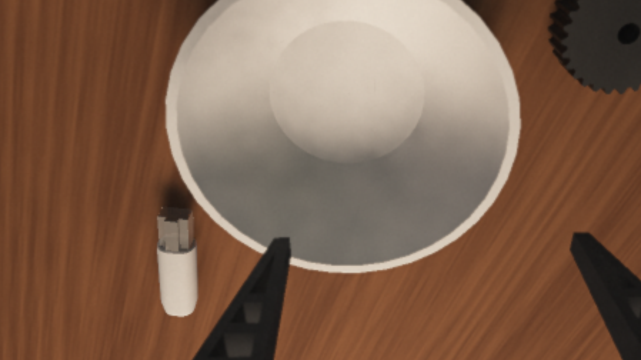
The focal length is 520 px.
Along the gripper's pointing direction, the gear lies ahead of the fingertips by 3.2 centimetres.
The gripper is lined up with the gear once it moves 5.4 centimetres right and 6.3 centimetres up.
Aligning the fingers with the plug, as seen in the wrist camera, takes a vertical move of 3.9 centimetres down.
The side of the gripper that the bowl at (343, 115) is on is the left.
